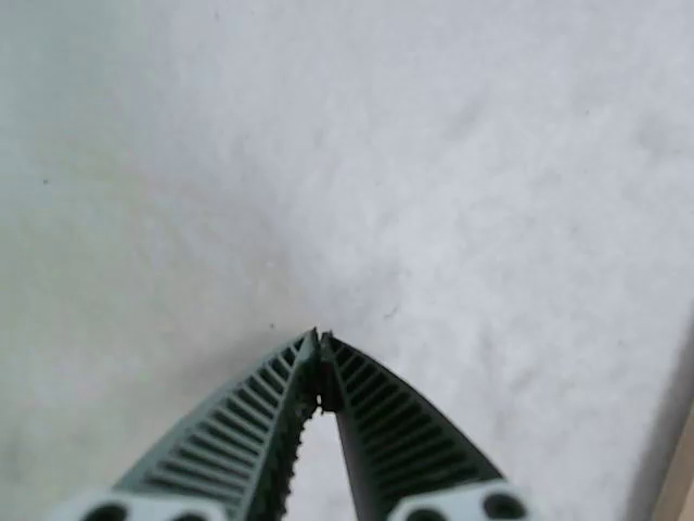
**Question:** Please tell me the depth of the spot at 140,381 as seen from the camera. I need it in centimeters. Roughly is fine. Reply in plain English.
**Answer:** In this image, the depth of the spot at 140,381 is roughly 13 cm.

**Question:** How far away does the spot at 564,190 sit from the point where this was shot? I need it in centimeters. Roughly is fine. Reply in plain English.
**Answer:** By my estimate, the spot at 564,190 is 12 cm from the camera.

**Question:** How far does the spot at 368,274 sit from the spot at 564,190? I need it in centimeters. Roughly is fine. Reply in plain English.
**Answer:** The direct distance between the spot at 564,190 and the spot at 368,274 works out to 5 cm.

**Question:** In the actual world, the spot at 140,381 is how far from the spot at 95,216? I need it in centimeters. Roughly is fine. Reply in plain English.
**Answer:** The straight-line distance between the spot at 140,381 and the spot at 95,216 is 4 cm.

